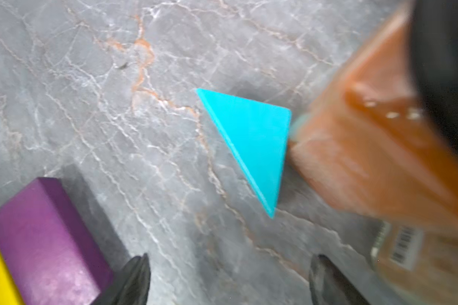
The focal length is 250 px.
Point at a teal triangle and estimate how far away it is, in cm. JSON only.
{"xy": [255, 133], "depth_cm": 10.2}
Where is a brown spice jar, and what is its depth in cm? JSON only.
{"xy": [382, 153], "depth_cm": 5.1}
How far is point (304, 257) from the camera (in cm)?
11.9
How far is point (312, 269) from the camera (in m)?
0.105
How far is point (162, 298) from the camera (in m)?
0.117
